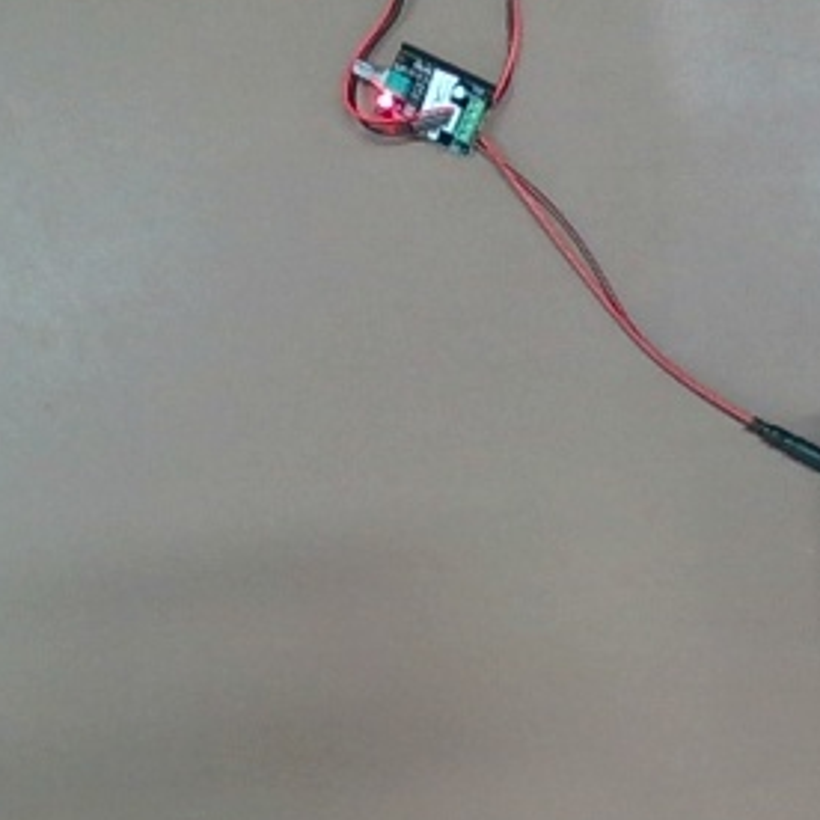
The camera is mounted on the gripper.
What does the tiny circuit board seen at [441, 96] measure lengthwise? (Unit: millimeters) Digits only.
50

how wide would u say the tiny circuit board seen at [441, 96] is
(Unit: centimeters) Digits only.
3.4

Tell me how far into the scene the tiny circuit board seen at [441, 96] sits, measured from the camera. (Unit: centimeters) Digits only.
54.0

